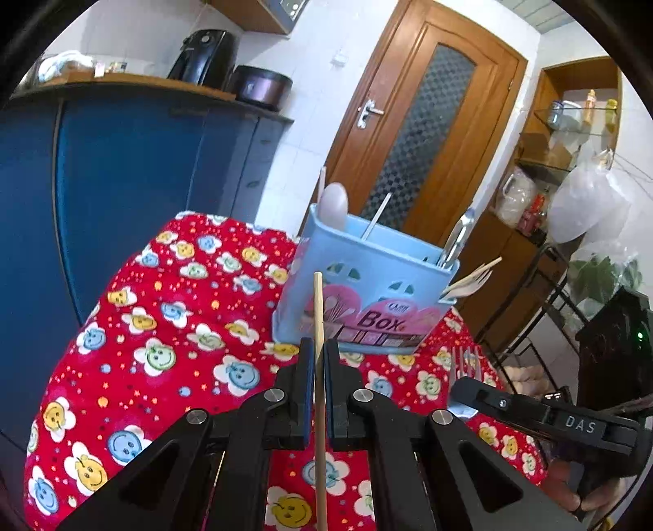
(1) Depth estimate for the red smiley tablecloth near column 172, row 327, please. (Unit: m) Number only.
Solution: 0.223
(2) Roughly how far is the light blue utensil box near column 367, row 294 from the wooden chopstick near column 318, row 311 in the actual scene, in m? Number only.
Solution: 0.100
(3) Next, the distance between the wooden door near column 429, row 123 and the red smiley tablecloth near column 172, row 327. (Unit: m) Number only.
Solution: 1.461
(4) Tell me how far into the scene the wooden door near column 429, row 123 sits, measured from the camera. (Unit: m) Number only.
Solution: 1.096
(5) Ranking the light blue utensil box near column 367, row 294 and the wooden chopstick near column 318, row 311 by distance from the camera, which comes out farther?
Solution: light blue utensil box
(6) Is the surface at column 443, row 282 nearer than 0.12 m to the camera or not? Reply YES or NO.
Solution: NO
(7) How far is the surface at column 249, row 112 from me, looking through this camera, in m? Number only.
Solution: 0.773
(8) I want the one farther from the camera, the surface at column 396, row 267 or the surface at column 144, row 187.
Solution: surface at column 144, row 187
